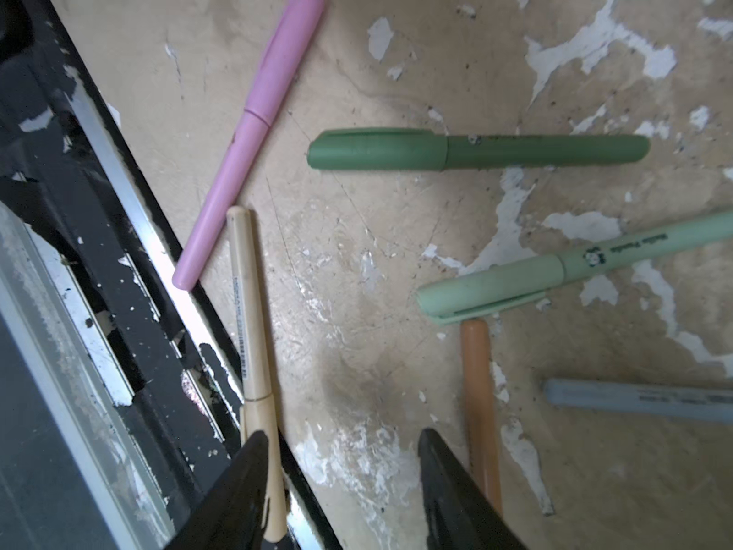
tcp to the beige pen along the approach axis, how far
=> 3 cm
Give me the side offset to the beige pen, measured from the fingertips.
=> Left 3 cm
